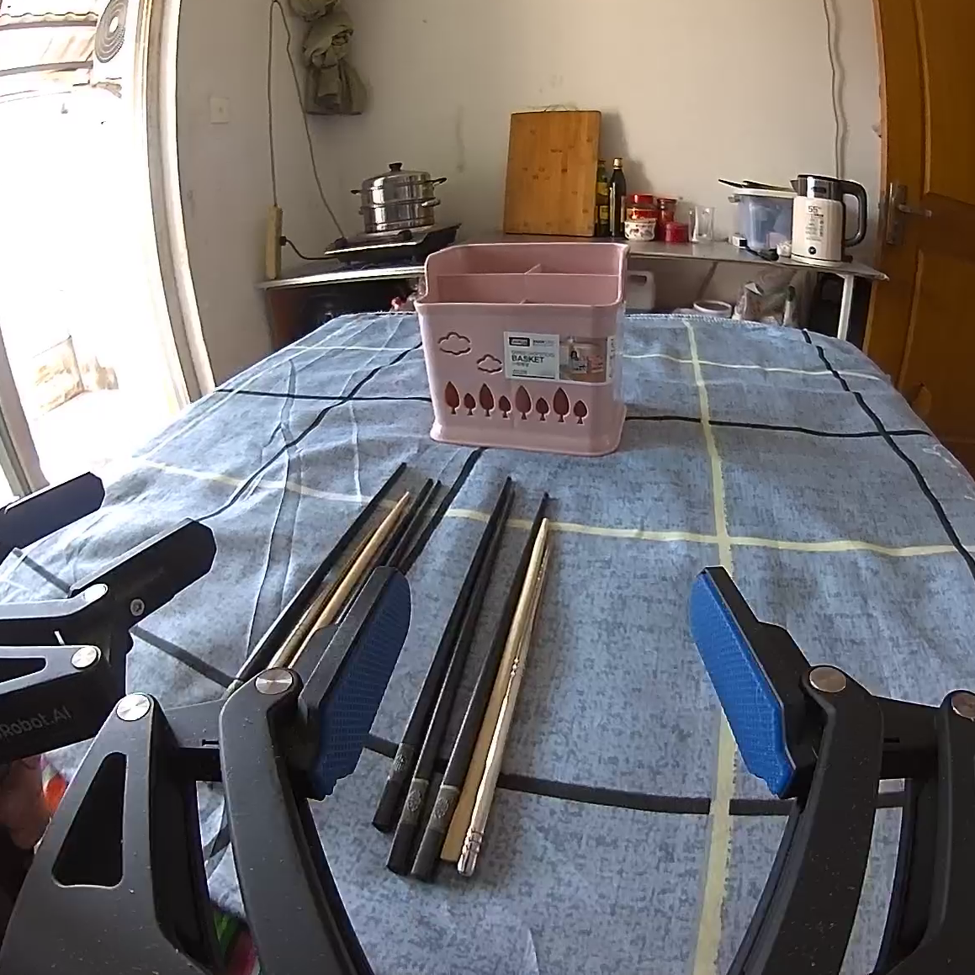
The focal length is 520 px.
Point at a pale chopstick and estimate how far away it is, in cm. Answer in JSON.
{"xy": [472, 844], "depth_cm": 13.8}
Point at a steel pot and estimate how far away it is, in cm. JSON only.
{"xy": [402, 198], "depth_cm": 140.6}
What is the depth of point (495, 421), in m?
0.39
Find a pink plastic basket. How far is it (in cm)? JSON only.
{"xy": [518, 323], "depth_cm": 34.4}
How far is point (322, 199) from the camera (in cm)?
162.8
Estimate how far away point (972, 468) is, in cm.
138.4
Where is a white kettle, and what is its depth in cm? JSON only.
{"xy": [818, 209], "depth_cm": 108.4}
